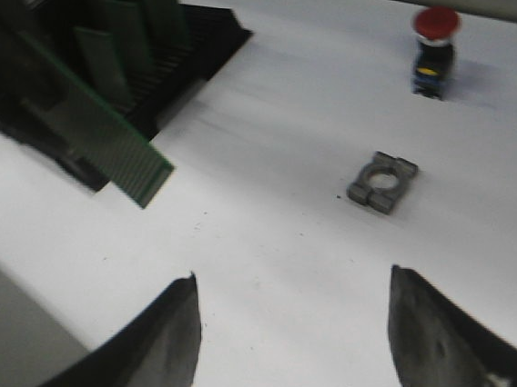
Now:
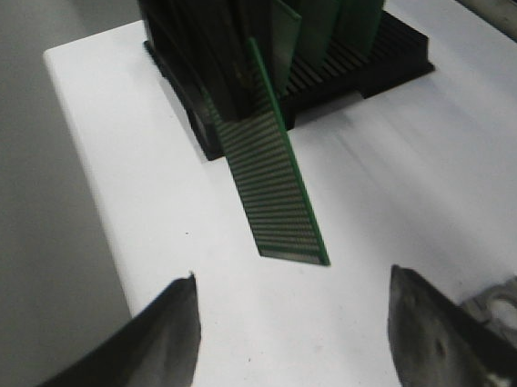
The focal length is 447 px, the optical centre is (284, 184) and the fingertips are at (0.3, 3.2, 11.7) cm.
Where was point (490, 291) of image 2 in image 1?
[363, 171]
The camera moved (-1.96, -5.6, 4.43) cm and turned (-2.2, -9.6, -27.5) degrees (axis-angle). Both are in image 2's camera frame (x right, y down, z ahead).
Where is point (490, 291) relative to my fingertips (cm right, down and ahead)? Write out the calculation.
In image 1: (363, 171)
Lens distortion: small
Without the rotation = (363, 171) rotated by (2.2, 9.6, 27.5) degrees = (442, 211)
Parallax in y = 211 - 291 = -80 px
Pixels from centre = 211 - 184 = 27 px
Depth = (focal length * move down - pixels from centre * move ahead) / parallax = (447 * (-5.6) - 27 * 4.43) / (-80) = (-2503.2 - 119.61) / (-80) = -2622.81 / (-80) = 32.8 cm
Right of the camera ~ 14.9 cm
Down from the camera ~ 7.8 cm
Offset = (right, down, depth) - fingertips = (14.9, 7.8, 32.8) - (0.3, 3.2, 11.7) = (14.6, 4.6, 21.1) cm
Is that point where the fingertips would close? no
